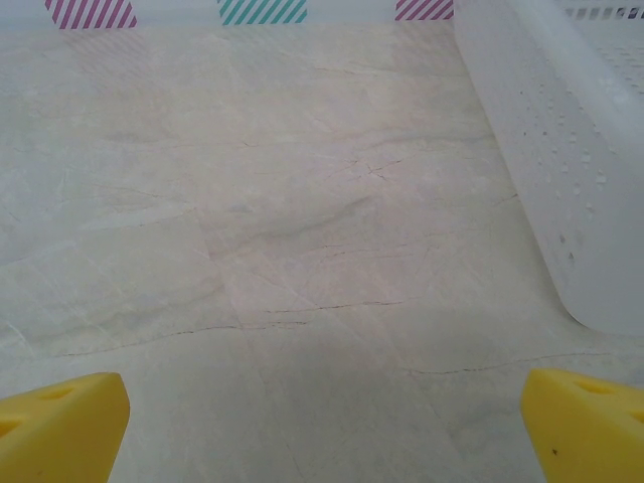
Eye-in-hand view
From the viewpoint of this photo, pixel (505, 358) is 164 millimetres away.
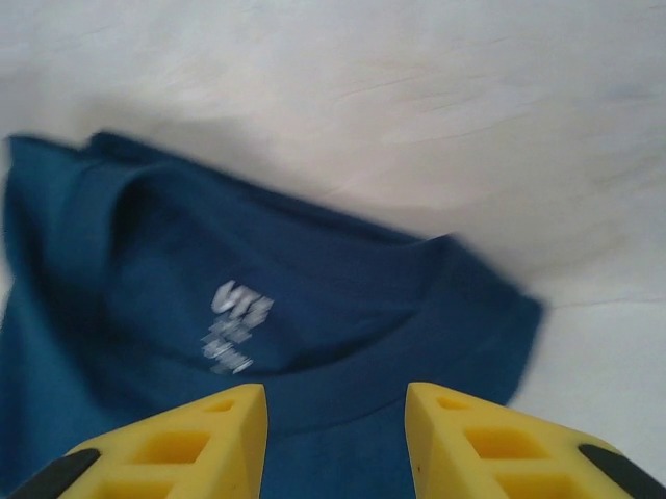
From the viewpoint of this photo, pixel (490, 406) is 76 millimetres away.
